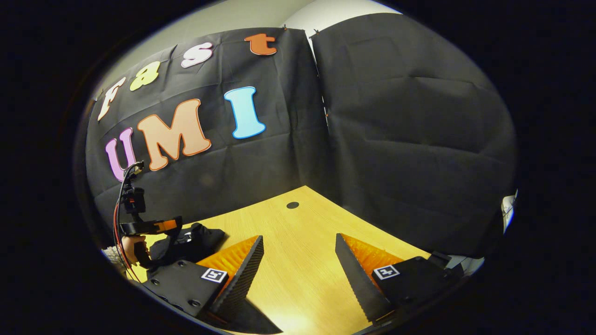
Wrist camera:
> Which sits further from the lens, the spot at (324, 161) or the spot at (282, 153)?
the spot at (324, 161)
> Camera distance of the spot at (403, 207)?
around 623 millimetres
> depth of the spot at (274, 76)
around 629 millimetres
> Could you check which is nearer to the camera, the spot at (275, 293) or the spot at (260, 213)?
the spot at (275, 293)
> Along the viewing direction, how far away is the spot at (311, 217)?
around 473 millimetres
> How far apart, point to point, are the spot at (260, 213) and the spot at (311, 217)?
around 210 millimetres
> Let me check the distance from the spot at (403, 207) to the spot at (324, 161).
around 537 millimetres
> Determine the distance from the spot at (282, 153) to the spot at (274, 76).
around 492 millimetres
